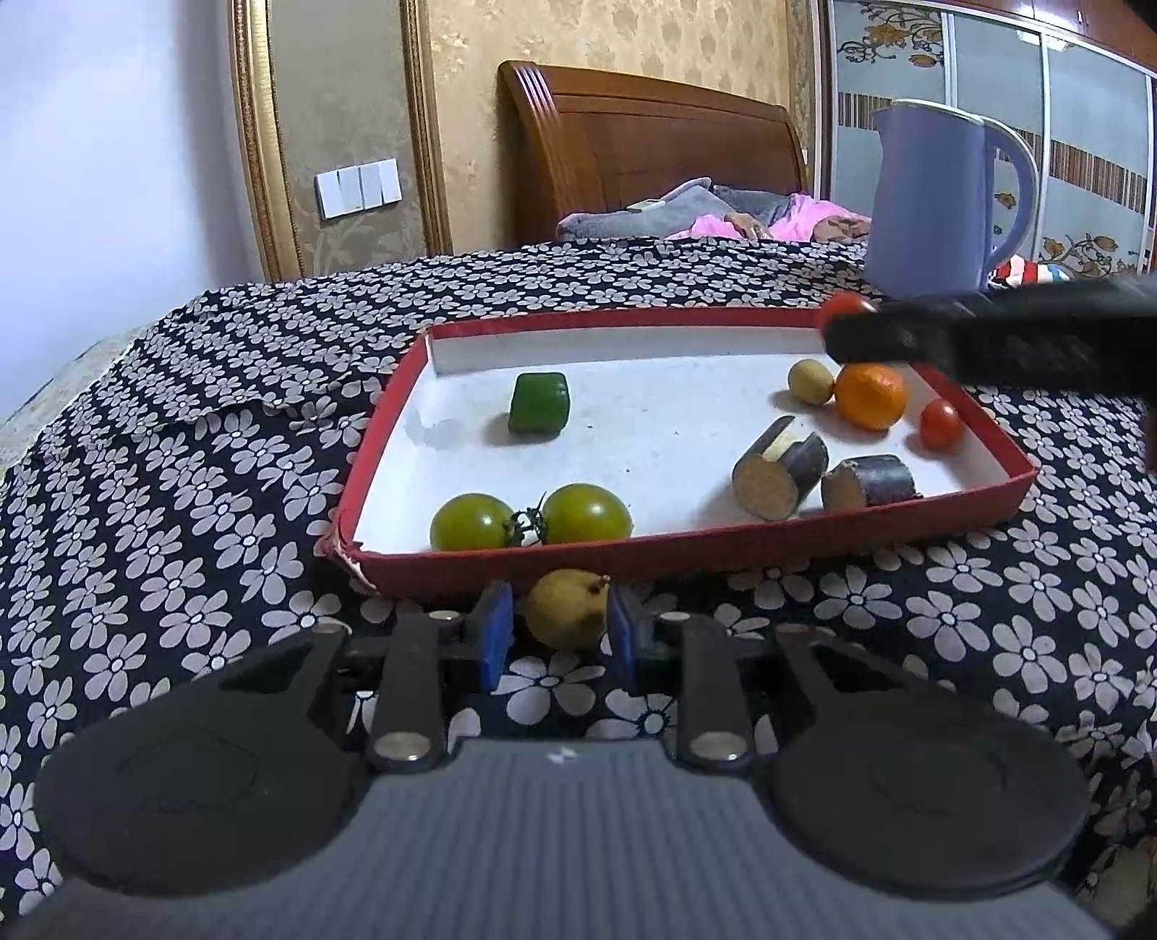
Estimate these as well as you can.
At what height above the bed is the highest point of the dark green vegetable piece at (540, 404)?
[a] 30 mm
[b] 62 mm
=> [a] 30 mm
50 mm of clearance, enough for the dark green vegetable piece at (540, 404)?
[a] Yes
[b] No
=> [a] Yes
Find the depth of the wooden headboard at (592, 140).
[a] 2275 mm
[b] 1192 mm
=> [b] 1192 mm
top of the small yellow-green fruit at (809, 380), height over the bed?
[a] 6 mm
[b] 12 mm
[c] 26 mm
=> [c] 26 mm
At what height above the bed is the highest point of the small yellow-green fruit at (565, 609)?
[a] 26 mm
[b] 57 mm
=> [a] 26 mm
